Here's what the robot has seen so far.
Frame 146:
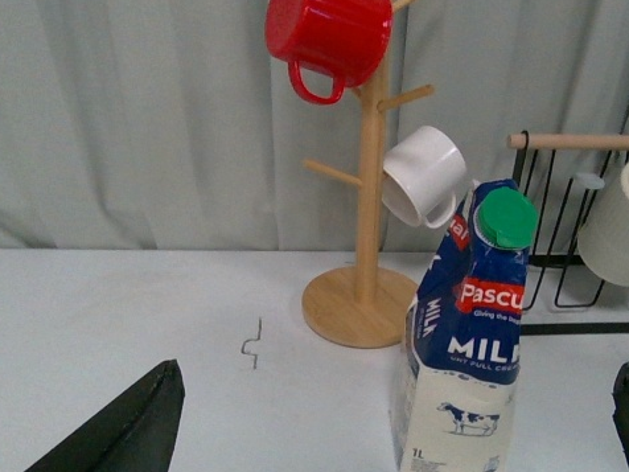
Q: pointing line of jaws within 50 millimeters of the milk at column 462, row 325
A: no
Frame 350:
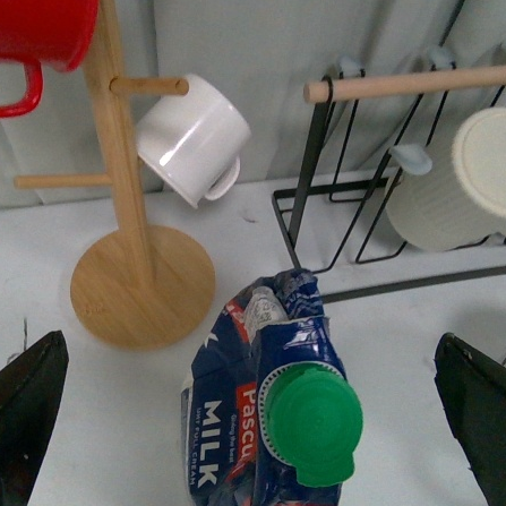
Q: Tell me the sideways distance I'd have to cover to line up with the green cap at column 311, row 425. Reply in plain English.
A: Should be 24 millimeters right.
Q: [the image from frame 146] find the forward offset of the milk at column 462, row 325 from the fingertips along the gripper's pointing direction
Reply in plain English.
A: Roughly 154 millimeters.
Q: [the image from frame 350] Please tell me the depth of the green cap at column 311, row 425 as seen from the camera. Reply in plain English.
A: Depth: 134 millimeters.
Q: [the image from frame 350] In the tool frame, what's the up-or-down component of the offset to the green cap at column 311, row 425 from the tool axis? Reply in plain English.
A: Just 45 millimeters down.
